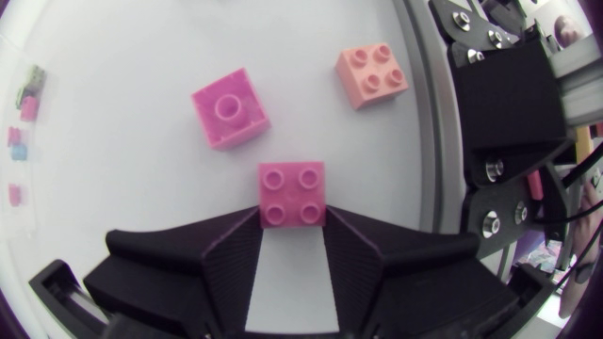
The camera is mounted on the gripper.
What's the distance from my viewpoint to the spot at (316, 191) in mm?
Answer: 96 mm.
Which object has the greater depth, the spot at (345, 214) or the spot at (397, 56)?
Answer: The spot at (397, 56).
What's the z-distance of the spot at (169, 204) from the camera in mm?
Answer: 115 mm.
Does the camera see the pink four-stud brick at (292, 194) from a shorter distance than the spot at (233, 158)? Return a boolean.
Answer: True
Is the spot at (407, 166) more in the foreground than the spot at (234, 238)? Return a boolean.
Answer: False
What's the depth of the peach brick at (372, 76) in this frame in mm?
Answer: 103 mm.
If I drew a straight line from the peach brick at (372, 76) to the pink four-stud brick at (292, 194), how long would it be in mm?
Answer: 73 mm.
